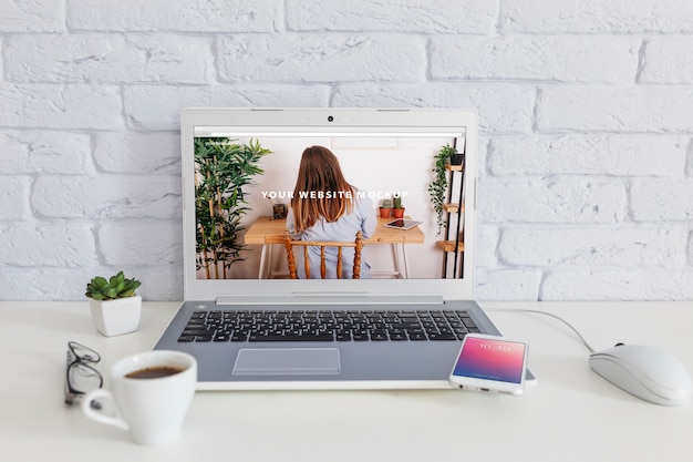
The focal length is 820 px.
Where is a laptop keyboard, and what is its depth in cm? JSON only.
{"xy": [327, 326], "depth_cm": 95.3}
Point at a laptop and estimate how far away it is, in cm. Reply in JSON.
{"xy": [323, 310], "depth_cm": 101.0}
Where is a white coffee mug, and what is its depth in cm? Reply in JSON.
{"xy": [147, 396], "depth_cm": 71.3}
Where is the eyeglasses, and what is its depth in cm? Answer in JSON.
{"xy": [81, 372], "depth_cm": 85.3}
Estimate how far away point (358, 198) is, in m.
1.052
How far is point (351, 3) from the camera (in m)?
1.064
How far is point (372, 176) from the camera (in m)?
1.050
